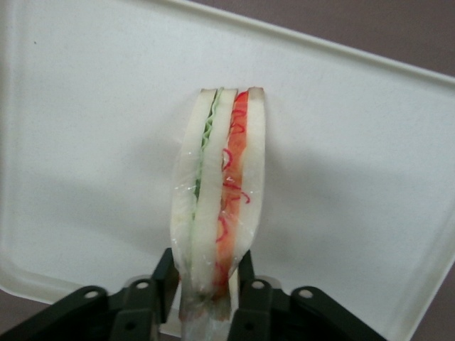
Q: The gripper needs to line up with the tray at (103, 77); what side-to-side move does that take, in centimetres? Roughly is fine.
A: Left 8 cm.
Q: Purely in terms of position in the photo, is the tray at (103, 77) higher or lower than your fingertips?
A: Higher.
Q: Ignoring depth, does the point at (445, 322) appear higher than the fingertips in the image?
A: No.
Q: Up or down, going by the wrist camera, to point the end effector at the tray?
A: Up.
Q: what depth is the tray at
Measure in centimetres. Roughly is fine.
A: 20 cm.
